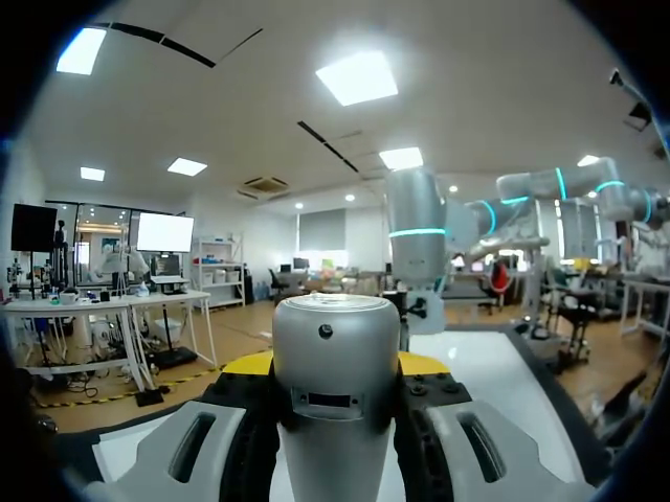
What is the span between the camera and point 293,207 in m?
5.458

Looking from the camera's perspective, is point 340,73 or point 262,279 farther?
point 262,279

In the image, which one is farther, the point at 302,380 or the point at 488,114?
the point at 488,114

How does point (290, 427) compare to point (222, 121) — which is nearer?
point (290, 427)

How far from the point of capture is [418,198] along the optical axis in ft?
1.070

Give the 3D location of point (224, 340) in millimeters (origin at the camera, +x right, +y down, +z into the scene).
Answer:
(-1508, 1066, 2481)

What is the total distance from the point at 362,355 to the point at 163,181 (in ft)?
15.736

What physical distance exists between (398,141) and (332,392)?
322.1 centimetres

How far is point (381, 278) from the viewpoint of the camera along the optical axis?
4.856 m

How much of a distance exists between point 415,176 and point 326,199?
4.884 m

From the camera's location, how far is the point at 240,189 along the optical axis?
14.019ft

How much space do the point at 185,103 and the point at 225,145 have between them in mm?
1059

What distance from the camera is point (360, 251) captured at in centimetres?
521.5

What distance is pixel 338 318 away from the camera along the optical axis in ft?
0.236

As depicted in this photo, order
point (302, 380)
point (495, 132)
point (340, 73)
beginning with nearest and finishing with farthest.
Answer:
point (302, 380), point (340, 73), point (495, 132)

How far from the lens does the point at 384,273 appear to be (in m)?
4.827

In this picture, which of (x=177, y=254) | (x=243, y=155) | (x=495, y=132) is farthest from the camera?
(x=243, y=155)

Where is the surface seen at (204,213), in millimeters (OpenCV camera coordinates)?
(-3013, -1006, 4213)

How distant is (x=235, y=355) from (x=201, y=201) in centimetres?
367.2

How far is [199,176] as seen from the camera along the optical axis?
324.9cm

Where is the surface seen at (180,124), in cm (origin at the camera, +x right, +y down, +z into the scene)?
(-189.1, -159.2, 175.2)

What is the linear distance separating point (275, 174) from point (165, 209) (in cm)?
303.1

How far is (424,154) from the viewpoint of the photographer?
298.2 cm
